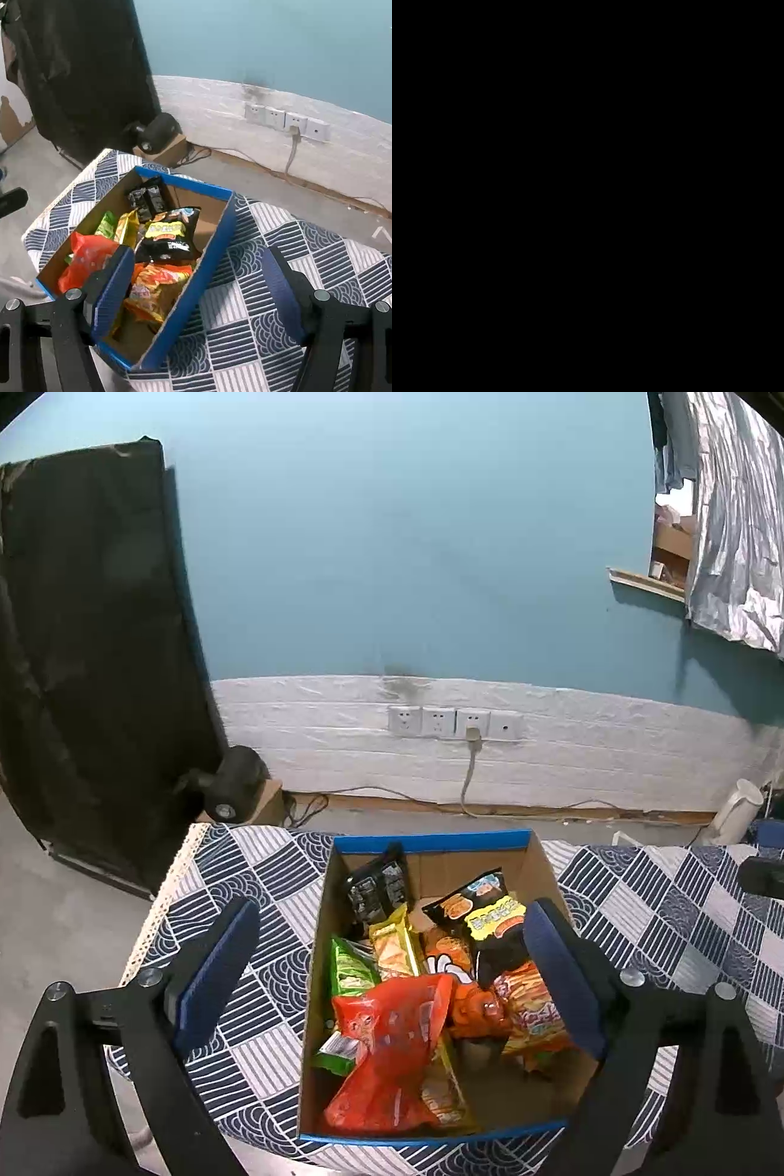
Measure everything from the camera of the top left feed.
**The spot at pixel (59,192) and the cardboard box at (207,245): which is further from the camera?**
The spot at pixel (59,192).

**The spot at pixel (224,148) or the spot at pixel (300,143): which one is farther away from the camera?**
The spot at pixel (224,148).

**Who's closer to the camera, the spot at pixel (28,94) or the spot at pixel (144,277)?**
The spot at pixel (144,277).

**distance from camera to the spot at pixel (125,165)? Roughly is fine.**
Approximately 24 inches.

